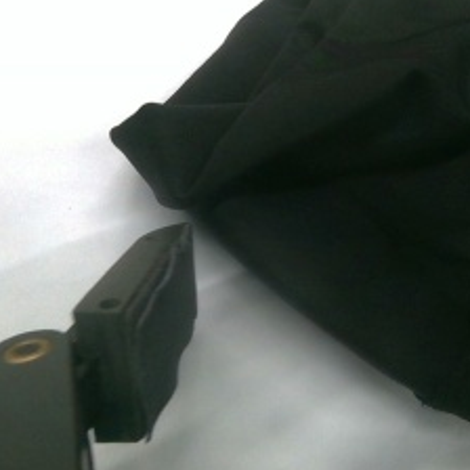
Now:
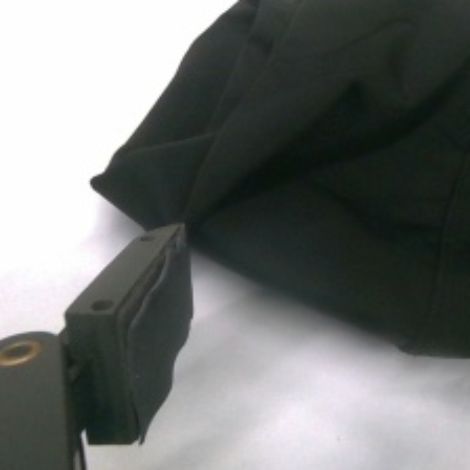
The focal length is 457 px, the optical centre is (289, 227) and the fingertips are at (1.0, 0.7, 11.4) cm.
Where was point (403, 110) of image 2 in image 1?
[464, 120]
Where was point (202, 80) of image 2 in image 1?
[243, 59]
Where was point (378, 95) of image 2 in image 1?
[437, 99]
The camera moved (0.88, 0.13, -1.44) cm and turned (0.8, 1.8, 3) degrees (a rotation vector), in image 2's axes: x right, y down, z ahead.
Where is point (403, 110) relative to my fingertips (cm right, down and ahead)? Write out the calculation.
Match in image 1: (464, 120)
Lens distortion: small
Corrected for the turn = (464, 120) rotated by (-0.8, -1.8, -3) degrees = (442, 119)
Disparity in x = 442 − 403 = 39 px
Pixels from centre = 442 − 289 = 153 px
Depth = (focal length × move right − pixels from centre × move ahead) ÷ disparity = (457 × 0.88 − 153 × (-1.44)) ÷ 39 = (402.16 − (-220.32)) ÷ 39 = 622.48 ÷ 39 = 16.0 cm
Right of the camera = (x − centre x) × depth ÷ focal length = (403 − 289) × 16.0 ÷ 457 = 4.0 cm
Down from the camera = (y − centre y) × depth ÷ focal length = (110 − 227) × 16.0 ÷ 457 = -4.1 cm
Offset = (right, down, depth) − fingertips = (4.0, -4.1, 16.0) − (1.0, 0.7, 11.4) = (3.0, -4.8, 4.6) cm
Is that point where the fingertips would close? no
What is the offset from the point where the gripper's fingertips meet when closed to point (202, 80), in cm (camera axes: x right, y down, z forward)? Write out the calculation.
Match in image 1: (243, 59)
Lens distortion: small
Corrected for the turn = (243, 59) rotated by (-0.8, -1.8, -3) degrees = (220, 69)
Disparity in x = 220 − 202 = 18 px
Pixels from centre = 220 − 289 = -69 px
Depth = (focal length × move right − pixels from centre × move ahead) ÷ disparity = (457 × 0.88 − (-69) × (-1.44)) ÷ 18 = (402.16 − 99.36) ÷ 18 = 302.8 ÷ 18 = 16.8 cm
Right of the camera = (x − centre x) × depth ÷ focal length = (202 − 289) × 16.8 ÷ 457 = -3.2 cm
Down from the camera = (y − centre y) × depth ÷ focal length = (80 − 227) × 16.8 ÷ 457 = -5.4 cm
Offset = (right, down, depth) − fingertips = (-3.2, -5.4, 16.8) − (1.0, 0.7, 11.4) = (-4.2, -6.1, 5.4) cm
Is that point where the fingertips would close? no
